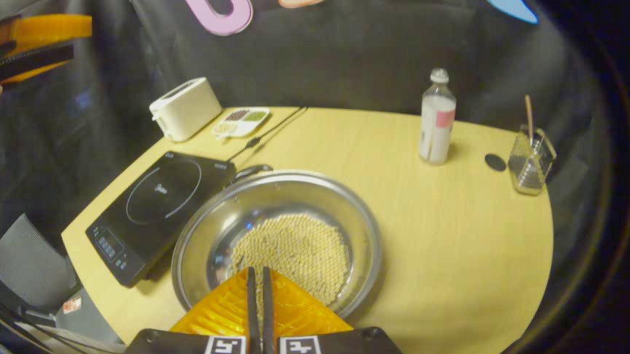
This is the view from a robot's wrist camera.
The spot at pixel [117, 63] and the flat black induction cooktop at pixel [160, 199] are seventy-four centimetres apart.
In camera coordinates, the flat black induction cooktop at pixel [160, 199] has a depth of thirty-six centimetres.
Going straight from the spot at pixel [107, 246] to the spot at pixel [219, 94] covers sixty-two centimetres.
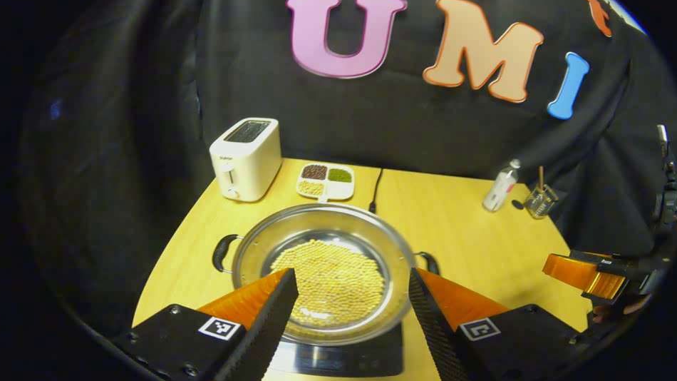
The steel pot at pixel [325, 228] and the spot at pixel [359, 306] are eighteen centimetres apart.
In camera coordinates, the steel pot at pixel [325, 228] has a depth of forty-three centimetres.
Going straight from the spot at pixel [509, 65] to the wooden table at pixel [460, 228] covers fifty-three centimetres.
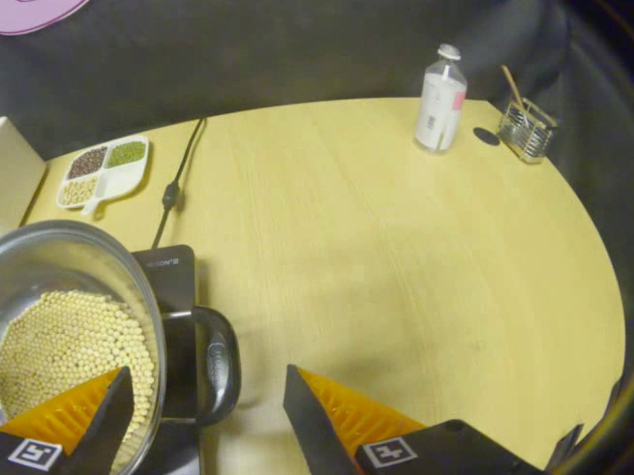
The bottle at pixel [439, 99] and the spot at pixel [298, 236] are twenty-nine centimetres apart.
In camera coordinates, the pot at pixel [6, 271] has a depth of sixteen centimetres.
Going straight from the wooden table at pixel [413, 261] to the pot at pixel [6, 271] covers thirty-nine centimetres.
